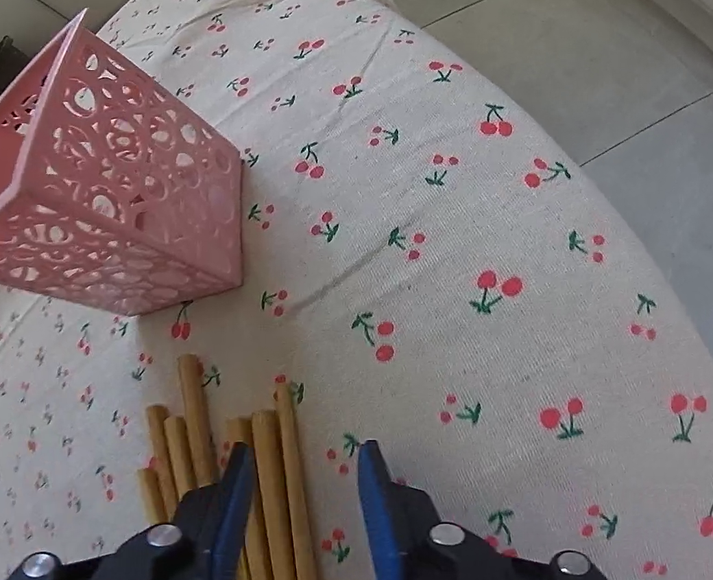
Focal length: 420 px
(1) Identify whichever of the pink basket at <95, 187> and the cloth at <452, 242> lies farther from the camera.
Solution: the cloth
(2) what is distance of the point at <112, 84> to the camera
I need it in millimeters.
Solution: about 107 millimeters
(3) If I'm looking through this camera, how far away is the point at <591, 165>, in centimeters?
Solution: about 38.5 centimeters
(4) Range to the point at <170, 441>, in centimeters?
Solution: about 14.8 centimeters
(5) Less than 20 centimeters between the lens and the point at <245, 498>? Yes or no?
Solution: yes
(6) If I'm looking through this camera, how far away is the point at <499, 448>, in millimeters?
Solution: about 116 millimeters
